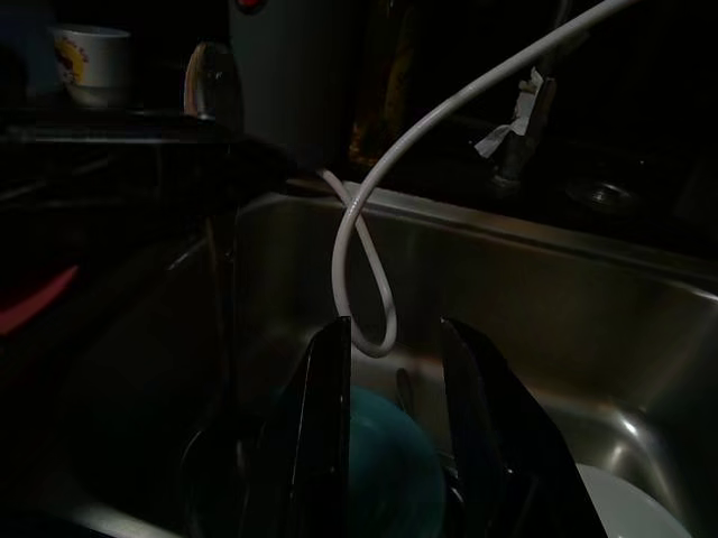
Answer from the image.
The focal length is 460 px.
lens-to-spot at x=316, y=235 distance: 46.7 centimetres
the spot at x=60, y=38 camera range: 49.9 centimetres
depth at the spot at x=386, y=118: 46.9 centimetres
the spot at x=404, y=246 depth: 45.8 centimetres
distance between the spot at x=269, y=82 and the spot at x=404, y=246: 20.2 centimetres
